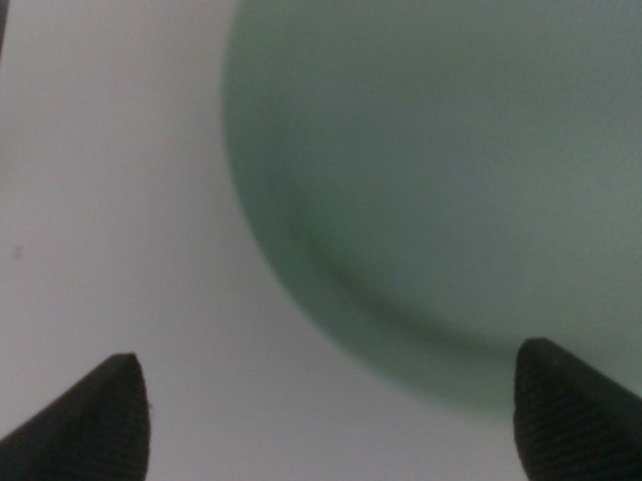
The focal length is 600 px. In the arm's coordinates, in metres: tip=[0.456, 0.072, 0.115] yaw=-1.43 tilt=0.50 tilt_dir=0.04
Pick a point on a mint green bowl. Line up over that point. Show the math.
Mint green bowl: at (491, 174)
Going straight down, the gripper lands at: (316, 366)
Gap right in the image ~ 0.063 m
Gap up in the image ~ 0.065 m
Image right, in the arm's axes = (cos(yaw), sin(yaw)) = (cos(-1.43), sin(-1.43)) = (0.140, -0.990)
Image up, in the arm's axes = (-sin(yaw), cos(yaw)) = (0.990, 0.140)
Move = gap right * image right + gap up * image up = 0.063 * (0.140, -0.990) + 0.065 * (0.990, 0.140) = (0.073, -0.053) m
Goal = tip + move = (0.456, 0.072) + (0.073, -0.053) = (0.529, 0.019) m
Length of the move = sqrt(0.073**2 + (-0.053)**2) = 0.090 m
Lined up to begin with (within 0.02 m)? 0.090 >= 0.02, so no
